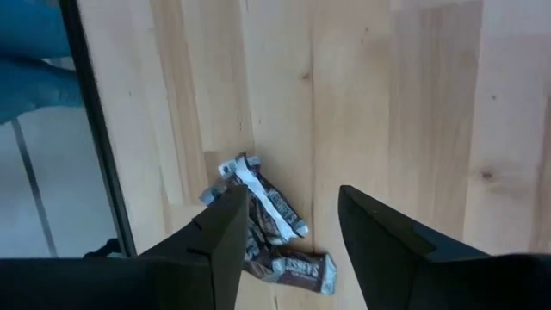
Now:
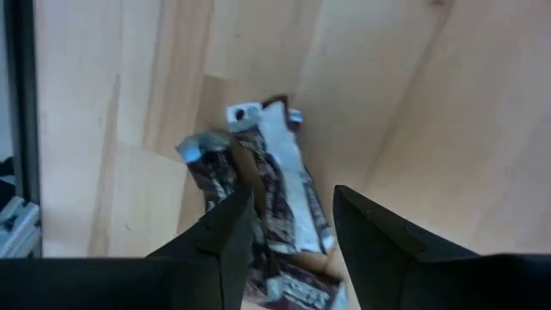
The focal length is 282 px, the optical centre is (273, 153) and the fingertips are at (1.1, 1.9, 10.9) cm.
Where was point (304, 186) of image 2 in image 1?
[271, 199]
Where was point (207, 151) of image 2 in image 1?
[216, 194]
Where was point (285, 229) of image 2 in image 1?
[273, 228]
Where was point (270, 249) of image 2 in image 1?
[271, 244]
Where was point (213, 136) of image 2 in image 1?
[217, 185]
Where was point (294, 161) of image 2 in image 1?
[260, 186]
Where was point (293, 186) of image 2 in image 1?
[265, 200]
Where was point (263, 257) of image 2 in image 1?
[266, 249]
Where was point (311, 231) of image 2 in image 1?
[286, 224]
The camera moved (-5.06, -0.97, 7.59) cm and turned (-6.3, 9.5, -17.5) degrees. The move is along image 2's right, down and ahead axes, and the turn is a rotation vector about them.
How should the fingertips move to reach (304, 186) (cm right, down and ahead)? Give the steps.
In image 1: (271, 199)
Lens distortion: small
Corrected for the turn = (271, 199) rotated by (6.3, -9.5, 17.5) degrees = (215, 159)
Shift in x = 215 − 304 = -89 px
Pixels from centre = 215 − 273 = -58 px
Depth = (focal length × move right − pixels from centre × move ahead) ÷ shift = (282 × (-5.06) − (-58) × 7.59) ÷ (-89) = (-1426.92 − (-440.22)) ÷ (-89) = -986.7 ÷ (-89) = 11.1 cm
Right of the camera = (x − centre x) × depth ÷ focal length = (304 − 273) × 11.1 ÷ 282 = 1.2 cm
Down from the camera = (y − centre y) × depth ÷ focal length = (186 − 153) × 11.1 ÷ 282 = 1.3 cm
Offset = (right, down, depth) − fingertips = (1.2, 1.3, 11.1) − (1.1, 1.9, 10.9) = (0.1, -0.6, 0.2) cm
Between the fingers? yes
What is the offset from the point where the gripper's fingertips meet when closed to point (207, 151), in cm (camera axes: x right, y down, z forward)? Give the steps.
In image 1: (216, 194)
Lens distortion: small
Corrected for the turn = (216, 194) rotated by (6.3, -9.5, 17.5) degrees = (161, 137)
Shift in x = 161 − 207 = -46 px
Pixels from centre = 161 − 273 = -112 px
Depth = (focal length × move right − pixels from centre × move ahead) ÷ shift = (282 × (-5.06) − (-112) × 7.59) ÷ (-46) = (-1426.92 − (-850.08)) ÷ (-46) = -576.84 ÷ (-46) = 12.5 cm
Right of the camera = (x − centre x) × depth ÷ focal length = (207 − 273) × 12.5 ÷ 282 = -2.9 cm
Down from the camera = (y − centre y) × depth ÷ focal length = (151 − 153) × 12.5 ÷ 282 = -0.1 cm
Offset = (right, down, depth) − fingertips = (-2.9, -0.1, 12.5) − (1.1, 1.9, 10.9) = (-4.0, -2.0, 1.6) cm
Between the fingers? no
